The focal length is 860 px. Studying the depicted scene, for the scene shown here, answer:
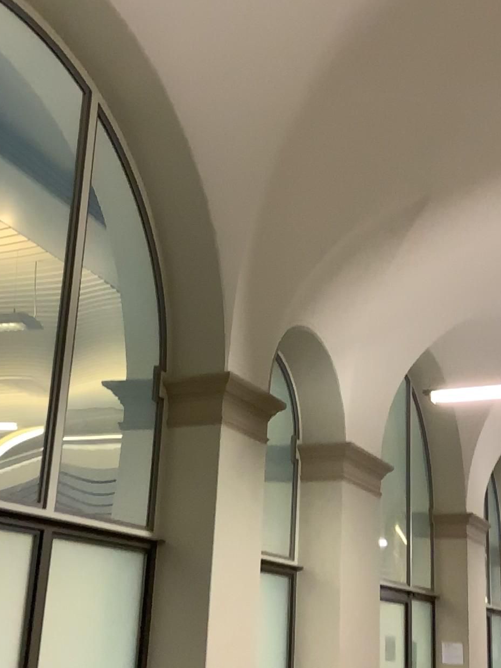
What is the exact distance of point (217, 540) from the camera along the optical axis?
14.0 feet

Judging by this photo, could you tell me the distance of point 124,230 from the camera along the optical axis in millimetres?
4579

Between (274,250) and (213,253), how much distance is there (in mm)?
392

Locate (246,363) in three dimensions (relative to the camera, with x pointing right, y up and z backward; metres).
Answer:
(-0.03, -0.16, -4.68)

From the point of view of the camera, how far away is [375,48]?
423 centimetres

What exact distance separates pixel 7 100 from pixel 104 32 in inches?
36.8

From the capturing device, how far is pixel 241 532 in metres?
4.47

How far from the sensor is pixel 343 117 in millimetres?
4502

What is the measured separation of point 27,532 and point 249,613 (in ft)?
4.84

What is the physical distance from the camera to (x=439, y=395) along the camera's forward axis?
4.46m

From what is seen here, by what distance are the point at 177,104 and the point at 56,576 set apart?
2293mm

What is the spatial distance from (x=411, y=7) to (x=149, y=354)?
2.19 meters

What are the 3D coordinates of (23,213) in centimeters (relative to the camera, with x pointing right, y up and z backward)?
(-99, 52, -377)

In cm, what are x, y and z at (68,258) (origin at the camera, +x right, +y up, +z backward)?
(-84, 35, -399)

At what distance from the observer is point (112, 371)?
14.1 feet

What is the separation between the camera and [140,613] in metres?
4.20

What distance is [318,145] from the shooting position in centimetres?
456
